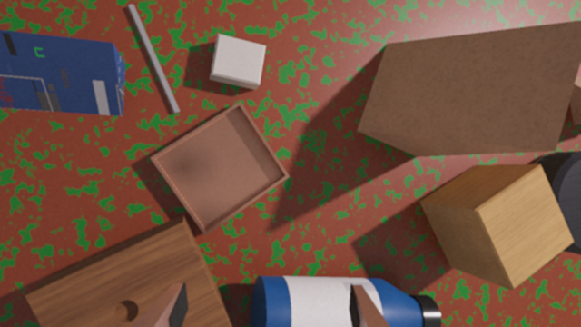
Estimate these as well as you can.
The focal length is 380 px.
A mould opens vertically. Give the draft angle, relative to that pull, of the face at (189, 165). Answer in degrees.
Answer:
90
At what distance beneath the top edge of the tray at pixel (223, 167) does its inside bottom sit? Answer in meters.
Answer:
0.009
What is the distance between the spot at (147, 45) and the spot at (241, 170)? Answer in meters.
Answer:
0.100
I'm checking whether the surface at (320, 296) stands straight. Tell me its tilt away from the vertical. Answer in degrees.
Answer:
41
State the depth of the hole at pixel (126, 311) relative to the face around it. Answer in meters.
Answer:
0.005
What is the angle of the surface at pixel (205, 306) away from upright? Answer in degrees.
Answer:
90
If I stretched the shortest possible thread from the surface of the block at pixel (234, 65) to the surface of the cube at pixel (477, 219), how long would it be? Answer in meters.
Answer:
0.154
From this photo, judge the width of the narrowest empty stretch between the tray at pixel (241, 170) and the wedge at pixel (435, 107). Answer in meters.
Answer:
0.065
